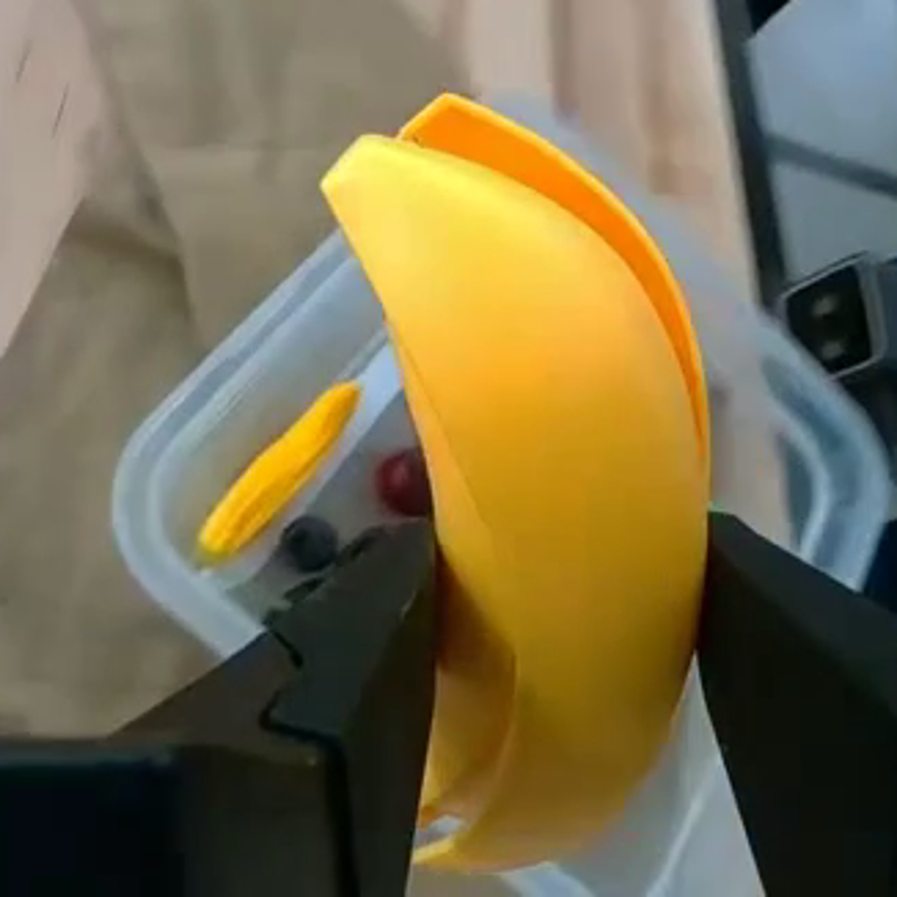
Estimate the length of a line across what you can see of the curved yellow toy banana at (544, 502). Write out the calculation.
Real size ≈ 8.6 cm
Edge pixels: (488, 110), (592, 835)
Size in the image = √((592 - 488)² + (835 - 110)²) = 732 px
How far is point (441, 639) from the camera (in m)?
0.097
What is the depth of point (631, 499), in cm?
8.9
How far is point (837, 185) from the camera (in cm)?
201.1
